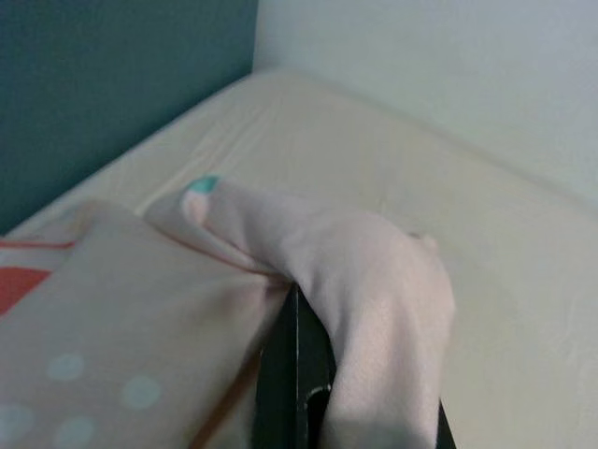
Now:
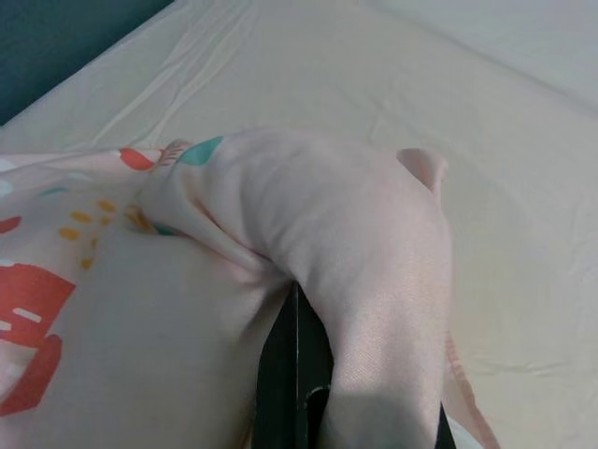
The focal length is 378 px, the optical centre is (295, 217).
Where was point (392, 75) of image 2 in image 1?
[395, 169]
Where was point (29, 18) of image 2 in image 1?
[86, 116]
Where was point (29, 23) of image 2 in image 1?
[85, 120]
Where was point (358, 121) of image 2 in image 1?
[363, 210]
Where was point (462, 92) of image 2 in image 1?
[459, 186]
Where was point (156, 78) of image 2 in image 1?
[185, 165]
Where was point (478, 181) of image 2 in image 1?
[474, 270]
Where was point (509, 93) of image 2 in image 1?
[502, 188]
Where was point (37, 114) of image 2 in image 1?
[79, 194]
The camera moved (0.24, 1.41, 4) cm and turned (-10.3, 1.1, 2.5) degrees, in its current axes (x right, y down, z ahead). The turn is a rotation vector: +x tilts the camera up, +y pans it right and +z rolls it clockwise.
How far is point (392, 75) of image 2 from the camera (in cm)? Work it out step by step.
Same point in image 1: (395, 169)
Lens distortion: small
With the camera's turn undone = (395, 169) rotated by (10.3, -1.1, -2.5) degrees = (387, 94)
Shift in y = 94 - 75 = 19 px
Pixels from centre = 94 - 217 = -123 px
Depth = (focal length × move down - pixels from centre × move ahead) / shift = (378 × 1.41 - (-123) × 4) / 19 = (532.98 - (-492)) / 19 = 1024.98 / 19 = 53.9 cm
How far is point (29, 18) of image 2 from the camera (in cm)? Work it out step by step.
Same point in image 1: (86, 116)
Lens distortion: small
With the camera's turn undone = (86, 116) rotated by (10.3, -1.1, -2.5) degrees = (56, 47)
Shift in y = 47 - 18 = 29 px
Pixels from centre = 47 - 217 = -170 px
Depth = (focal length × move down - pixels from centre × move ahead) / shift = (378 × 1.41 - (-170) × 4) / 29 = (532.98 - (-680)) / 29 = 1212.98 / 29 = 41.8 cm
